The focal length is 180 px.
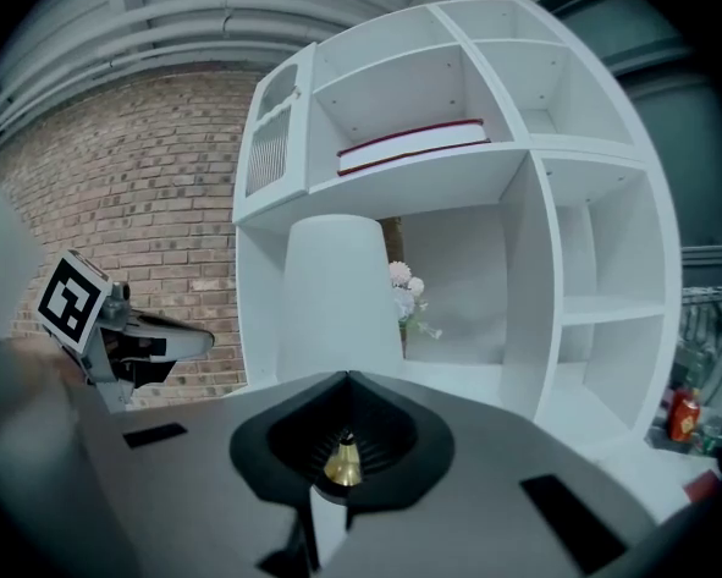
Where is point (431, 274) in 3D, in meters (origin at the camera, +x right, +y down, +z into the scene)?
(0.352, -0.072, 0.887)

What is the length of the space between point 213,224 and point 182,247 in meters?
0.160

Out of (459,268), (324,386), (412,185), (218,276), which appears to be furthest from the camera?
(459,268)

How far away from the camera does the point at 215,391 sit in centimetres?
61.5

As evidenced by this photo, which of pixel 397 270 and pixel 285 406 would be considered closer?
pixel 285 406

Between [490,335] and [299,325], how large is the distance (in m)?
0.776

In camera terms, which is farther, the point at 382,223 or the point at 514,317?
the point at 382,223

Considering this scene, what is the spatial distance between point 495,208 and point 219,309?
1.171m

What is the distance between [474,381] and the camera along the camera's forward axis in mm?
429

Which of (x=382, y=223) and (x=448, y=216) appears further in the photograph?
(x=382, y=223)

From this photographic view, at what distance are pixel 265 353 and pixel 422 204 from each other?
0.639m

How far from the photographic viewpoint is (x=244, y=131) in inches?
17.21

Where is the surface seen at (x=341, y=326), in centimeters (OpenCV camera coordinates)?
(-1.7, 3.3, 16.0)

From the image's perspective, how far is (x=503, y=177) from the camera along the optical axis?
27.1 centimetres

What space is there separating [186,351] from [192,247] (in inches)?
27.60

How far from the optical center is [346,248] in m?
0.157

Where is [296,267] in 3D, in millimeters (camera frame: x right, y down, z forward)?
(-60, -20, 164)

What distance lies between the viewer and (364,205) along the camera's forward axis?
0.430 m

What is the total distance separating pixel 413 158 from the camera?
0.255 m

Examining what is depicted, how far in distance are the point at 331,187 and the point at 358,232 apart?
0.762 feet

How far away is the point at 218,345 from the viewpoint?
24.90 inches

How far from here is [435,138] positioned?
0.236 meters

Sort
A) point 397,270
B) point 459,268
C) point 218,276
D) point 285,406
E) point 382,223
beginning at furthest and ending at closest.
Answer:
point 382,223 → point 459,268 → point 218,276 → point 397,270 → point 285,406
